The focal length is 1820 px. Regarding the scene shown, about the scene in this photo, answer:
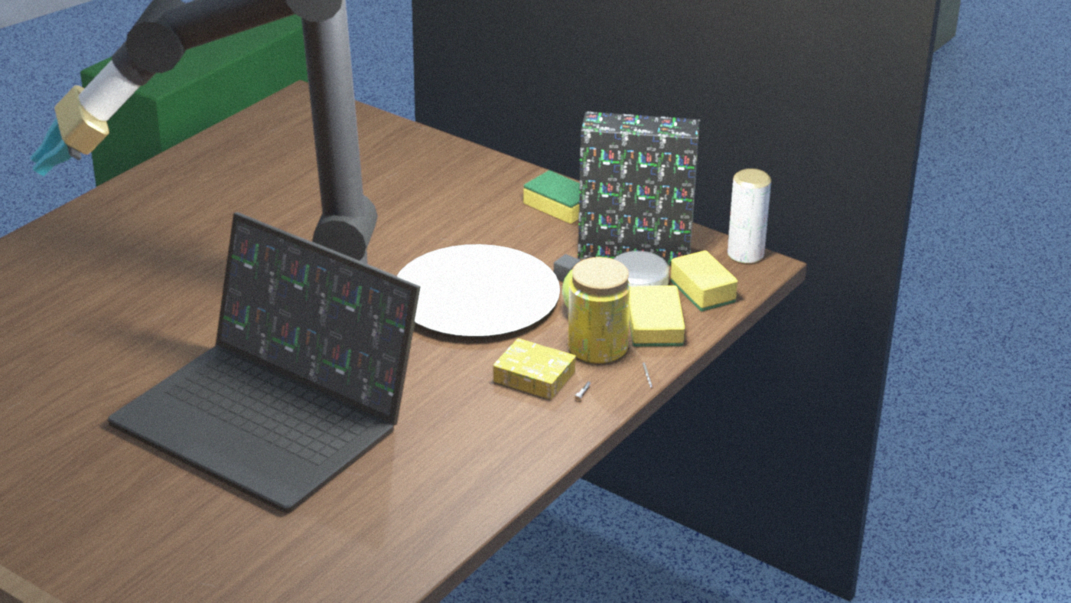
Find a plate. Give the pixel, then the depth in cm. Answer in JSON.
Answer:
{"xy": [481, 289], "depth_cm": 259.7}

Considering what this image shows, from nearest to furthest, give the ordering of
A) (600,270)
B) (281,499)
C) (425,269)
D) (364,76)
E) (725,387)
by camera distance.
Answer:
(281,499), (600,270), (425,269), (725,387), (364,76)

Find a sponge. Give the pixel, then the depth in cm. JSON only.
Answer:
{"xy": [704, 281], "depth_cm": 255.8}

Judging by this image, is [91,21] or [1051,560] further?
[91,21]

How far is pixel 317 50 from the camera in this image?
2335mm

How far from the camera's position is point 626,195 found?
8.555 feet

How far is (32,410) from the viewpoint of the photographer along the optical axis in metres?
2.352

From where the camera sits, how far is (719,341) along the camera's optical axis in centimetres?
250.9

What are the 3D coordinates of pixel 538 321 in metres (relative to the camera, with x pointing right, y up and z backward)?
(0.005, -0.027, -2.539)

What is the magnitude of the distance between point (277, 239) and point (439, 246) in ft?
1.265

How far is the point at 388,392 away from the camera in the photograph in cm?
231.1

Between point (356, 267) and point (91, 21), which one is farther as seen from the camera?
point (91, 21)

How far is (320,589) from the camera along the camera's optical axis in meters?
2.074

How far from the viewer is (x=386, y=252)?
105.72 inches

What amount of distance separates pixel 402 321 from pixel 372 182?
62.6cm

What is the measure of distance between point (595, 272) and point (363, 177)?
23.65 inches

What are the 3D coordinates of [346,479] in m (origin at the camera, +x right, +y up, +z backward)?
(-0.233, -0.219, -2.241)

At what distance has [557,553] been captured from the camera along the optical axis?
11.434 ft

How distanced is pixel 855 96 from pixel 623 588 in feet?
3.494
